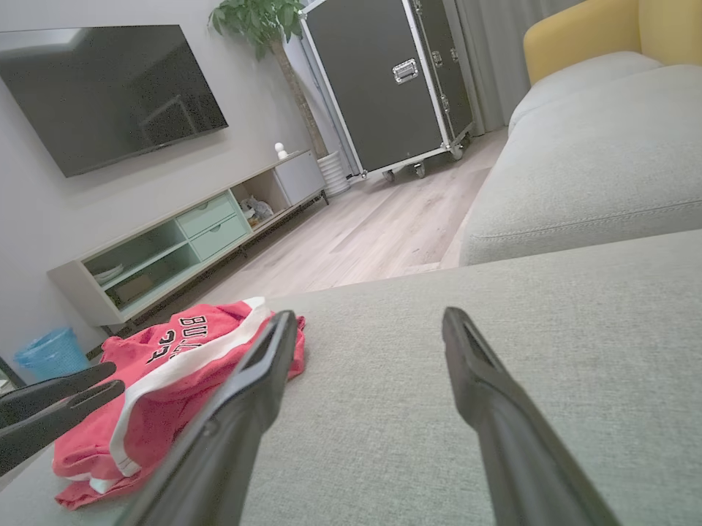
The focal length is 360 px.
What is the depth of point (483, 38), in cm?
288.8
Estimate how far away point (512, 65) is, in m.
2.902
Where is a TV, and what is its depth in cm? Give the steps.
Position in the image: (109, 88)
Edge pixels: (84, 28), (126, 157)
Size in pixels = √((126 − 84)² + (157 − 28)²) = 136 px
Physical size ≈ 73.1 cm
Depth = focal length × physical size / size in pixels = 360 × 73.1 / 136 = 193.5 cm
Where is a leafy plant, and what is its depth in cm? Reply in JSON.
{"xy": [262, 20], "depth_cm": 280.7}
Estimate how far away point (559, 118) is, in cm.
89.7
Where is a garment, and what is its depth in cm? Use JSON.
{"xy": [177, 359], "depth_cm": 28.1}
